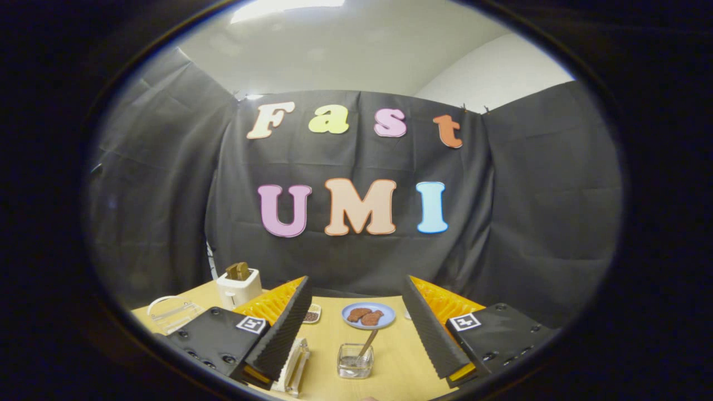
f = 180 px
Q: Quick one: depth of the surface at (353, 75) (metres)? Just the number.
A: 1.782
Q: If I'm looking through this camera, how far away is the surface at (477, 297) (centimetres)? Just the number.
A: 83.9
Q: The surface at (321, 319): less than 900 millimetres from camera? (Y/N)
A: Y
